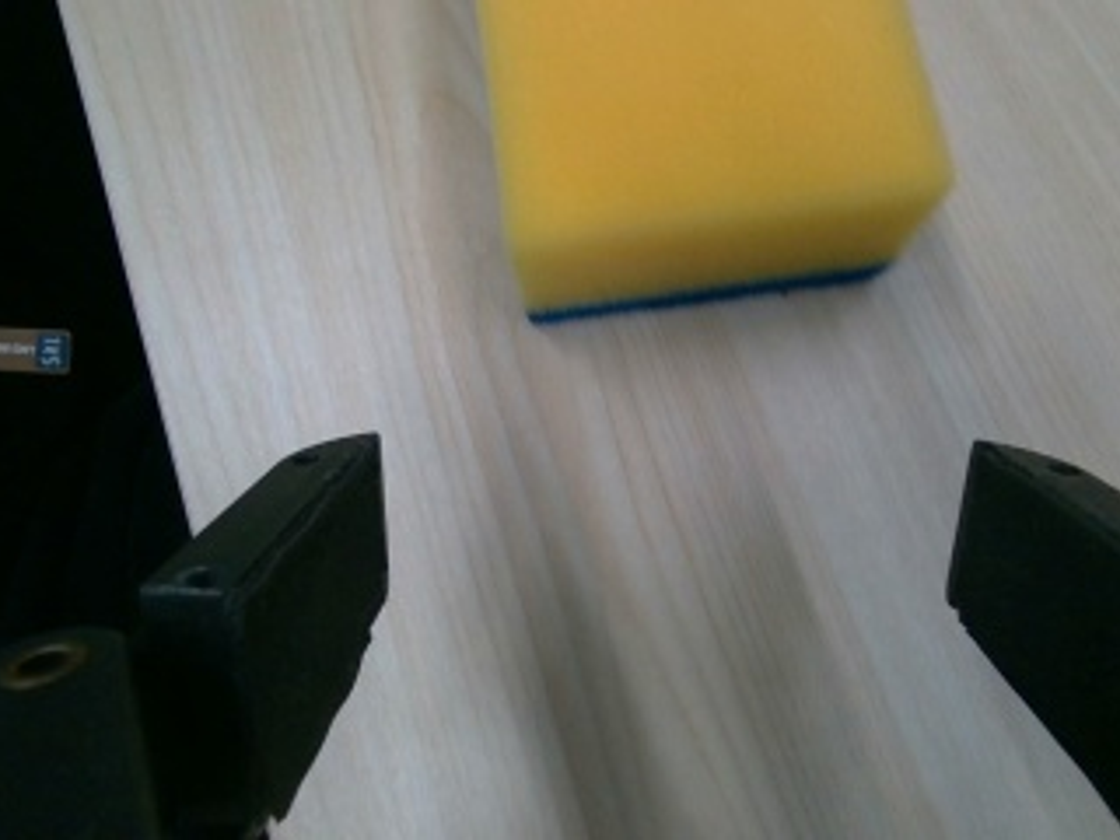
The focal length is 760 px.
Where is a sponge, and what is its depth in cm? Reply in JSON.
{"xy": [726, 166], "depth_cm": 11.5}
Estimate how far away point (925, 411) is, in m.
0.14
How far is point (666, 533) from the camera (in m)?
0.14
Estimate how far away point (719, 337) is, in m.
0.15
